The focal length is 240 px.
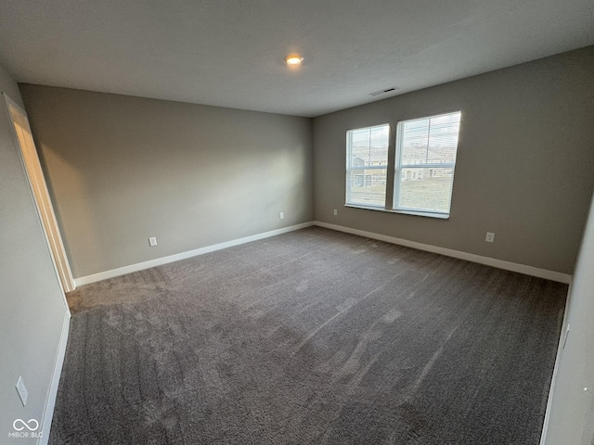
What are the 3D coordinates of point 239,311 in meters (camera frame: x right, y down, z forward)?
(-0.56, 0.88, 2.33)

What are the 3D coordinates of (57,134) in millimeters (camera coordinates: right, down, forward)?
(-2727, -997, 2693)

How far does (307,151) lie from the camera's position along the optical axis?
5.12 m

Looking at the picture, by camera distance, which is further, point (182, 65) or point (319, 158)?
point (319, 158)

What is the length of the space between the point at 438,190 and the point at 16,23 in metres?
4.39

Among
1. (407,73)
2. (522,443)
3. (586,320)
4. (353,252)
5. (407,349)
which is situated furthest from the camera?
(353,252)

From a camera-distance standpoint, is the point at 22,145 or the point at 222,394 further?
the point at 22,145

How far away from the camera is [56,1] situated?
134 centimetres

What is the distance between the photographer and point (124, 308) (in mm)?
2479

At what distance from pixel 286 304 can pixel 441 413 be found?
1447mm

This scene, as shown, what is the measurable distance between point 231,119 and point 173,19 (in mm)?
2435

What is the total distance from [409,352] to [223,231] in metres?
3.32

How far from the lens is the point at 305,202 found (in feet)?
17.5

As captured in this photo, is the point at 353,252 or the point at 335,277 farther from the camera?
the point at 353,252

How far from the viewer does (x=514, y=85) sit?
8.55 feet

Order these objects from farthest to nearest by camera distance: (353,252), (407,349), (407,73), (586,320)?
(353,252) → (407,73) → (407,349) → (586,320)

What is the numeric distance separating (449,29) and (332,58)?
0.94m

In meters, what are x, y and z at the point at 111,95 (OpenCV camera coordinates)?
(-2.31, -1.59, 2.95)

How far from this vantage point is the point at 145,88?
111 inches

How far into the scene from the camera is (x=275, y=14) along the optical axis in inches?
61.4

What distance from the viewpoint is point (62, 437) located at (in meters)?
1.29

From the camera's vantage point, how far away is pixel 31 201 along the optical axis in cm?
194

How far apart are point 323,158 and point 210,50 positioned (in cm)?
330
